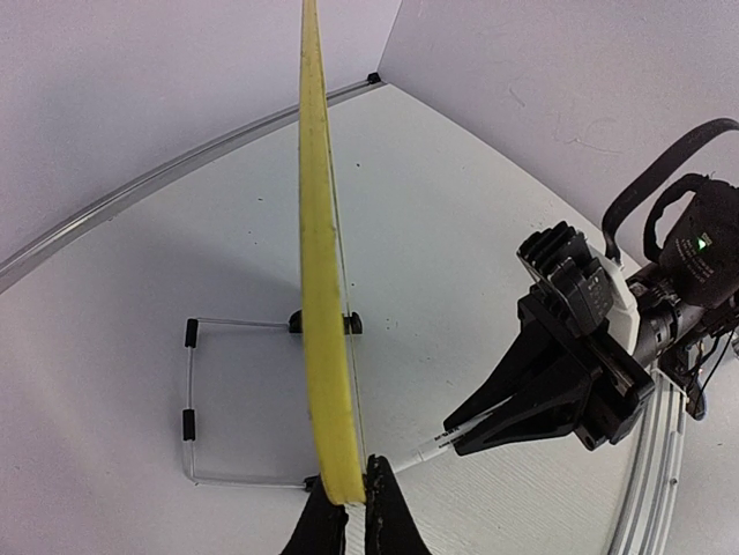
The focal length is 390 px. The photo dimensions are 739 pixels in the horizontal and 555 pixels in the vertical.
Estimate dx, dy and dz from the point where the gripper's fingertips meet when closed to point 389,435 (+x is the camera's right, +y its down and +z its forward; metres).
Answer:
(0.028, 0.105, 0.258)

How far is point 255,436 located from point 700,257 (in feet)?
1.165

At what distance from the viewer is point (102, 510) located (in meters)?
0.237

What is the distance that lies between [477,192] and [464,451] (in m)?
0.500

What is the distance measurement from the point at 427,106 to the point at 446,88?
2.55 inches

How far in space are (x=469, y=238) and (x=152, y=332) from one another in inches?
16.76

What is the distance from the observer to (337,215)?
0.503 metres

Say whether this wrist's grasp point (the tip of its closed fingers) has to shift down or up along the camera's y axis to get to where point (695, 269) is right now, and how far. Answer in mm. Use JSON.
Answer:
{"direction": "up", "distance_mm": 52}

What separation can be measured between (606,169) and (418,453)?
69.6 centimetres

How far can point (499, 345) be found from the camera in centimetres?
44.8

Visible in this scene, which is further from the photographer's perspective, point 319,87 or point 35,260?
point 35,260

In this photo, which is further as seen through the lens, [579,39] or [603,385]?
[579,39]

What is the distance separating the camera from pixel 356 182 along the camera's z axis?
555 millimetres

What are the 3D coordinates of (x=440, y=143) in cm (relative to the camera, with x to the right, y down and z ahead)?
(14.8, -23.2, 68.7)

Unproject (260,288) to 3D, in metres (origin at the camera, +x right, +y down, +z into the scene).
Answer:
(-0.106, 0.019, 0.410)

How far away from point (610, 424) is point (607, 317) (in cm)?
6.6

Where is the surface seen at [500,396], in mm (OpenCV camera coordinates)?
(80, 71, 206)

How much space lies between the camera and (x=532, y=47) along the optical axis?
2.000 feet

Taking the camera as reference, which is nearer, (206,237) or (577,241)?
(577,241)

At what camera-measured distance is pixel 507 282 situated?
516 mm

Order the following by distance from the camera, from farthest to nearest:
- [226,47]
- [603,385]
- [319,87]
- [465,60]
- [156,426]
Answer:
[465,60], [226,47], [156,426], [603,385], [319,87]

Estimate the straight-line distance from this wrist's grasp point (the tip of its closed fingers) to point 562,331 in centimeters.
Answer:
15.7

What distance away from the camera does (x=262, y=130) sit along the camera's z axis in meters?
0.596

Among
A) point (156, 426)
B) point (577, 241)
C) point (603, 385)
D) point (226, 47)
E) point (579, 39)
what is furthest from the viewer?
point (579, 39)

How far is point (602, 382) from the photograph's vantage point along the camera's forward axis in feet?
0.605

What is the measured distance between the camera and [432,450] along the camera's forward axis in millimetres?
202

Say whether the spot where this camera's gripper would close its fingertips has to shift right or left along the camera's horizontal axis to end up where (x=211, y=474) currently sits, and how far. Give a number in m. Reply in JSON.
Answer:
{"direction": "left", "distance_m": 0.126}
